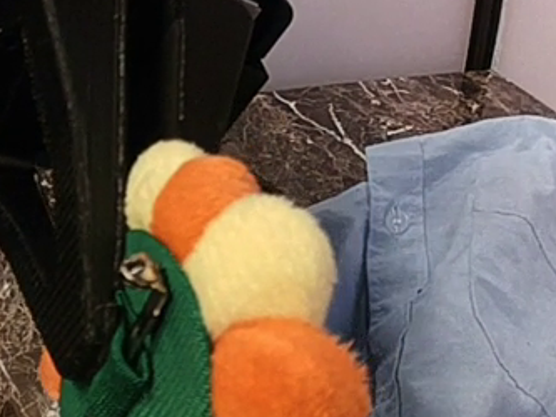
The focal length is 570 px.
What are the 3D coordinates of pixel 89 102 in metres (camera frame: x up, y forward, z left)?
(0.017, 0.087, 0.030)

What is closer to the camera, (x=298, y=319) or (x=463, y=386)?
(x=298, y=319)

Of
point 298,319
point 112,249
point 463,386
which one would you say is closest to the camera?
point 298,319

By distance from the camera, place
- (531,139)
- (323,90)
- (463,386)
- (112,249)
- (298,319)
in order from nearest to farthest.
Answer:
(298,319), (112,249), (463,386), (531,139), (323,90)

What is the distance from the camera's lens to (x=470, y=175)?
0.906ft

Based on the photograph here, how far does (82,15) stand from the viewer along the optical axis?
0.298ft

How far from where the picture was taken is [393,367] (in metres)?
0.212

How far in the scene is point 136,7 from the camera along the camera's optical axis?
0.375 feet

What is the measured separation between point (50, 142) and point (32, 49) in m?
0.018

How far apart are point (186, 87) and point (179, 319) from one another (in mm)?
50

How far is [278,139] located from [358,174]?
0.097 meters

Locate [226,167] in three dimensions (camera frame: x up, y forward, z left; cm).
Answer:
(0.5, 7.6, 0.7)

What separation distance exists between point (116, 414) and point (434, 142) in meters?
0.246

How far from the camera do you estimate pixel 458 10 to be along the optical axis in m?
0.778

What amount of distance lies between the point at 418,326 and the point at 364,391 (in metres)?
0.163

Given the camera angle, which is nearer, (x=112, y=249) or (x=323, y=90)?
(x=112, y=249)

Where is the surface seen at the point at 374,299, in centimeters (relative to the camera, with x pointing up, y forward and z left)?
(-4.1, 25.8, -4.5)

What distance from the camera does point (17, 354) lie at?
33.4 centimetres

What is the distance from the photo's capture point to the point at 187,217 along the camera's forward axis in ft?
0.236

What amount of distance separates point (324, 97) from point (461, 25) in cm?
28.5

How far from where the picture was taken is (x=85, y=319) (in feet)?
0.254

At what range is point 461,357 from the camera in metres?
0.196

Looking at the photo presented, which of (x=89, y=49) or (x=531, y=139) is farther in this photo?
(x=531, y=139)
